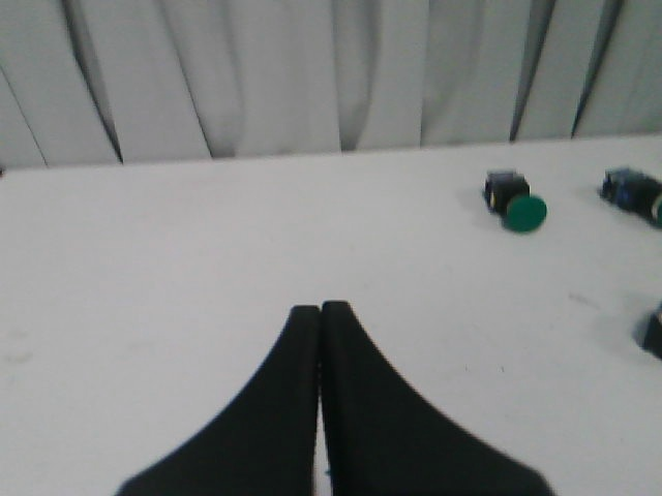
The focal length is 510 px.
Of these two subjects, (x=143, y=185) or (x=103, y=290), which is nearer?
(x=103, y=290)

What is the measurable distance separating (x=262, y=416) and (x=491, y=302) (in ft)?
1.276

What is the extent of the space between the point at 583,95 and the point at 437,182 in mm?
225

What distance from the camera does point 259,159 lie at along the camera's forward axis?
0.666m

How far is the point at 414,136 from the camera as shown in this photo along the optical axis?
2.151ft

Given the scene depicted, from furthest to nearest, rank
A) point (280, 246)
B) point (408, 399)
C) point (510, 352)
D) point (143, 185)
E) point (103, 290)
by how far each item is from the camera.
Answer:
point (143, 185), point (280, 246), point (103, 290), point (510, 352), point (408, 399)

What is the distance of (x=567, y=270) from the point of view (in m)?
0.465

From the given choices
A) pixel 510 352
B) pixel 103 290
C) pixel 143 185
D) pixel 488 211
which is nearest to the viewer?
pixel 510 352

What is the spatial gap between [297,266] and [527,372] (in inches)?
8.46

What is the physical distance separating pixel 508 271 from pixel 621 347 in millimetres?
109

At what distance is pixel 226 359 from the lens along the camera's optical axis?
0.380 meters

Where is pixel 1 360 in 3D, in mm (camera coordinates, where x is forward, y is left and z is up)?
(386, 248, -100)

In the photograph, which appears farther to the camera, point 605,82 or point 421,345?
point 605,82

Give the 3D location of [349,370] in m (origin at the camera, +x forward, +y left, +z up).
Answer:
(0.086, -0.003, -0.024)

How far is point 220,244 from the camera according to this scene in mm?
509

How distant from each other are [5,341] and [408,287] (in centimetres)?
32.7

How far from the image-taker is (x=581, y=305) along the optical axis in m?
0.427

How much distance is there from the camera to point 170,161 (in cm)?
65.6

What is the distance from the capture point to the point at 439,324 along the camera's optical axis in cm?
40.8

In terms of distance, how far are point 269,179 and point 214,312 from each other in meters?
0.236

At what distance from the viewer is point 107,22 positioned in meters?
0.550

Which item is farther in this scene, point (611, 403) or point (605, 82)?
point (605, 82)

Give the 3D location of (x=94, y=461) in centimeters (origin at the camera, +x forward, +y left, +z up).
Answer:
(31.4, 14.4, -14.3)
